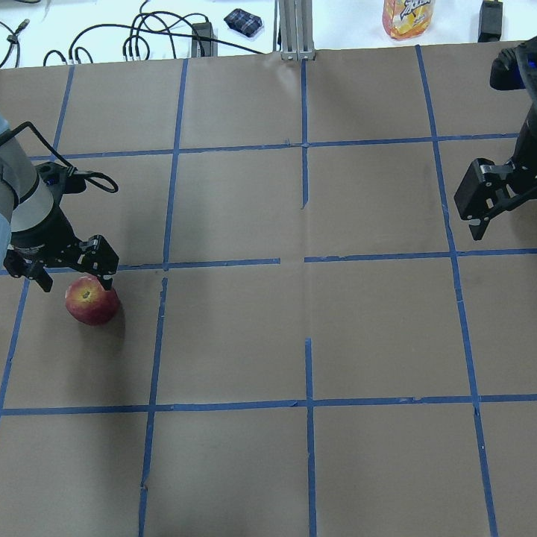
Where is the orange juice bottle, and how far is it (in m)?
(400, 18), 1.146 m
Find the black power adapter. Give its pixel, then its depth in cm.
(489, 18), 115.8 cm
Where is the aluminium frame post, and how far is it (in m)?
(294, 16), 0.975 m
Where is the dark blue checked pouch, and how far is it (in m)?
(246, 23), 1.208 m
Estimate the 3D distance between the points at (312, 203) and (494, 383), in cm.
42.0
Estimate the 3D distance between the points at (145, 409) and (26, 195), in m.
0.370
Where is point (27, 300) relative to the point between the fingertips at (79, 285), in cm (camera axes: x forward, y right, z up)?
9.7, -12.7, -3.0
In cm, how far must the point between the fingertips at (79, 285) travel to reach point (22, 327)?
16.9
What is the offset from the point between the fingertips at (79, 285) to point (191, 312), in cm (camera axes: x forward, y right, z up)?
7.8, 15.2, -4.7
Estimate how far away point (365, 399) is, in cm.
78.0
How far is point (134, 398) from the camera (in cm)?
80.3
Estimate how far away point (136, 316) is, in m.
0.862
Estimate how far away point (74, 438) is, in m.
0.779
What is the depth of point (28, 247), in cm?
64.7
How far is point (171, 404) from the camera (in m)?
0.798
